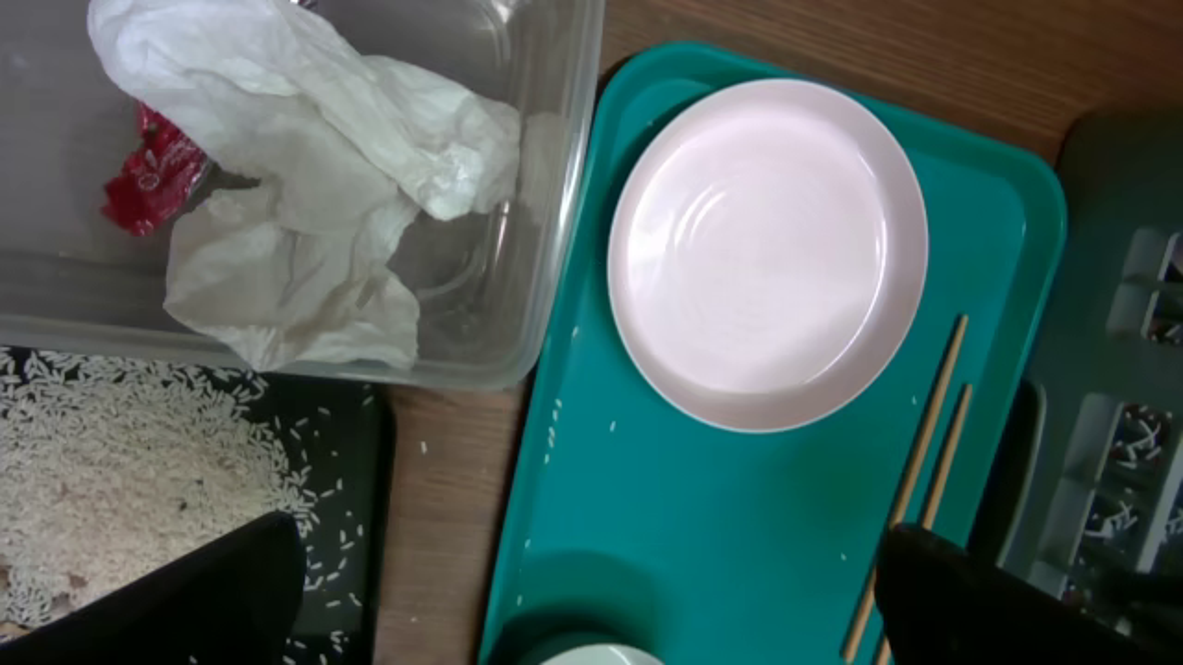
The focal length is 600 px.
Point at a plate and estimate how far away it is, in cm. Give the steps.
Position in the image: (769, 241)
Edges: (768, 80), (768, 431)
Size in pixels = 431 - 80 = 351 px
Real size ≈ 18.7 cm
Distance from the camera = focal length * real size / size in pixels = 600 * 18.7 / 351 = 32.0 cm
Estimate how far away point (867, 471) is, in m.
0.38
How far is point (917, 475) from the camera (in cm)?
38.7
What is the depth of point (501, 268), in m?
0.30
